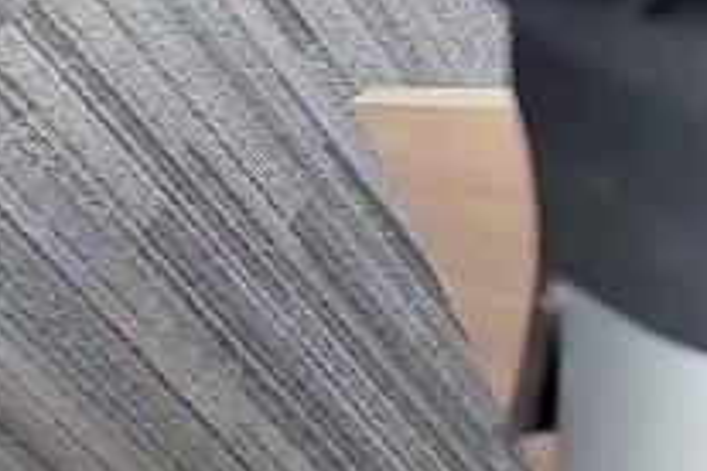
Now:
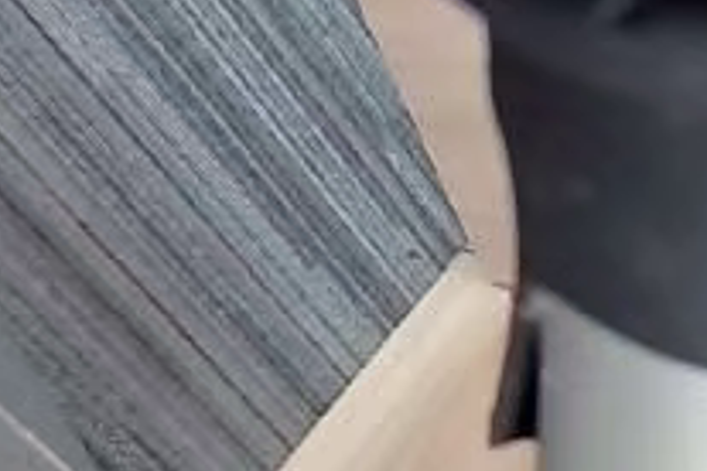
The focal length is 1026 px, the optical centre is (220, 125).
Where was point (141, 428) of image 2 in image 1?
out of view
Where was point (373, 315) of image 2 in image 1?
out of view
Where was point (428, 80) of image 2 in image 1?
hidden
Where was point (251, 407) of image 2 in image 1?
out of view
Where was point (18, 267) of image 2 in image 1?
out of view
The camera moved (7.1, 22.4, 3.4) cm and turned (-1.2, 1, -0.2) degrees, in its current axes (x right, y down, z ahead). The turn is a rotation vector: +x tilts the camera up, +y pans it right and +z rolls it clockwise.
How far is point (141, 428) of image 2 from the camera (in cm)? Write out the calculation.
Match in image 1: out of view, so can't triangulate
Depth ≈ 69.1 cm
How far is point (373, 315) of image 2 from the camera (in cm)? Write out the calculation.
Match in image 1: out of view, so can't triangulate
Depth ≈ 77.8 cm
